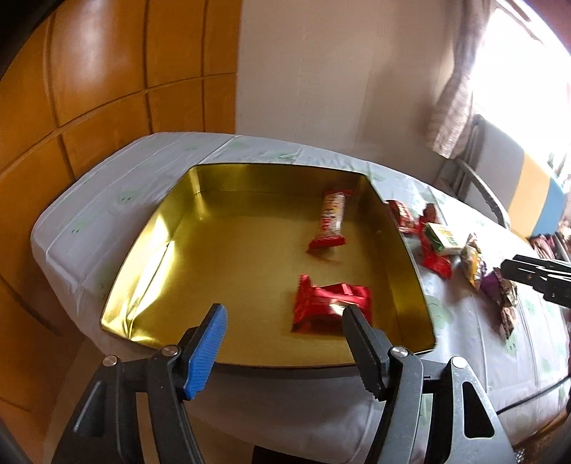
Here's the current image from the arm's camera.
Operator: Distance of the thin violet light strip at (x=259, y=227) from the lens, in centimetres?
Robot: I can't find the thin violet light strip in this picture.
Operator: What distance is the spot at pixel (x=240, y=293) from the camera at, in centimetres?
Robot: Around 21.6cm
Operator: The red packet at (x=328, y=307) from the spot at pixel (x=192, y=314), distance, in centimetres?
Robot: Around 13.0cm
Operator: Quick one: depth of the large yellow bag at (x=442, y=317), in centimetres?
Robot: The camera can't see the large yellow bag from here.
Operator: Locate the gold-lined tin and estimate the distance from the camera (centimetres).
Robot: (x=150, y=249), 21.4cm
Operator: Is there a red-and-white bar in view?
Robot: Yep
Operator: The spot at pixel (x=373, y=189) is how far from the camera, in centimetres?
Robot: Around 28.0cm
